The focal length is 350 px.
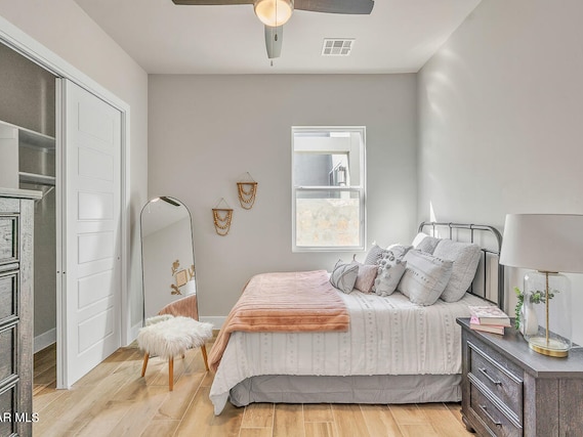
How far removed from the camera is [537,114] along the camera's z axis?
6.77ft

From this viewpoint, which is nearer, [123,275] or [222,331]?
[222,331]

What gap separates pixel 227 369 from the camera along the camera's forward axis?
2.27 meters

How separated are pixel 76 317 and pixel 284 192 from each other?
7.53ft

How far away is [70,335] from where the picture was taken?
8.73 ft

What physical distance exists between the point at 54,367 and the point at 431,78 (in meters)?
4.44

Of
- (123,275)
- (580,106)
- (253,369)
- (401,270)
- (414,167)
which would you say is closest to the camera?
(580,106)

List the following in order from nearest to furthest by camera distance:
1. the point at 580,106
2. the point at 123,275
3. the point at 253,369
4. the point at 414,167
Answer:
the point at 580,106 < the point at 253,369 < the point at 123,275 < the point at 414,167

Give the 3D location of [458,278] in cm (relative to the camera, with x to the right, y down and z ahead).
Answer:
(121, 44, 252)

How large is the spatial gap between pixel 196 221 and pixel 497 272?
2981 mm

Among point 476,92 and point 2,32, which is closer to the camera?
point 2,32

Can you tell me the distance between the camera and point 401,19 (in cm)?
287

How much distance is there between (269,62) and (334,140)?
1.10 metres

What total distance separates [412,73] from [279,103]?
1.55 metres

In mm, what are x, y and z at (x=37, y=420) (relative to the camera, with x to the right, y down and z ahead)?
(-1603, 1274, 2227)

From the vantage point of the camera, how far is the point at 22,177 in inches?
121

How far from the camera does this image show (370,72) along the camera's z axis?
155 inches

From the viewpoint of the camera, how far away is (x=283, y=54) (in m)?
3.48

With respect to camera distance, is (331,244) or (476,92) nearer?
(476,92)

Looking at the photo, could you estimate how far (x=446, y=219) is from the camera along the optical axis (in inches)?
130

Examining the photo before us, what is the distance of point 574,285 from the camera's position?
1.83m

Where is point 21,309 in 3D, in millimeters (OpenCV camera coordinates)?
(-920, 311, 1201)

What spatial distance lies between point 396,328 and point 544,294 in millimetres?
921
